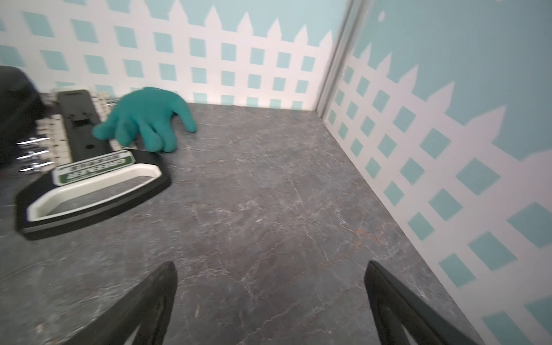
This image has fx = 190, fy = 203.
Prompt: Tell me the horizontal and vertical moves to align the end effector with the green glove at (149, 119). Spell it out.
Response: Nineteen centimetres left; two centimetres up.

Prompt: teleop check: sideways distance from claw to the black tool holder at (90, 191)? Spell it out.
Response: Twenty centimetres left.

Prompt: How far forward along the tool axis does the black tool holder at (90, 191) sit relative to the gripper's fingertips? Spell it out.
Response: Eleven centimetres.

Prompt: How far to go forward till I'm level with the green glove at (149, 119)? Spell it out.
Response: Twenty-four centimetres.

